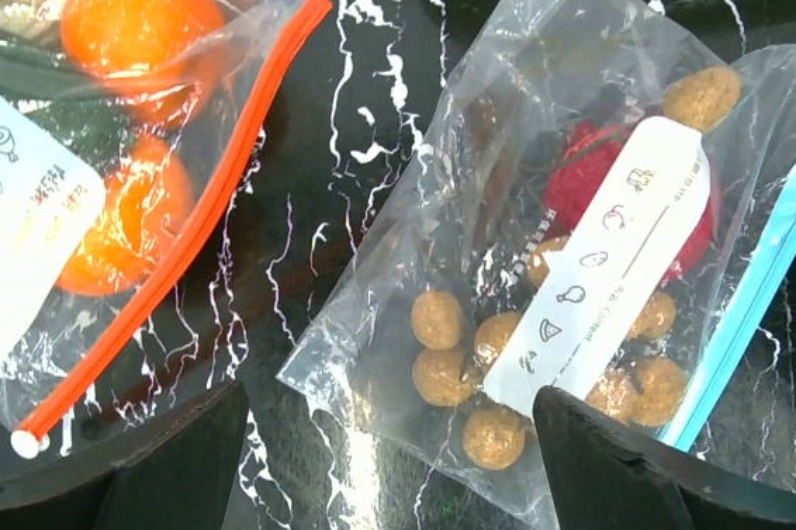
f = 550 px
For a narrow frame that holds only half the photo, left or right, which half should go in so the teal-blue zip strip is excluded?
=> Left
In a left-to-right mirrored copy of this picture, which half holds the teal-blue zip strip: right or left?
=> Left
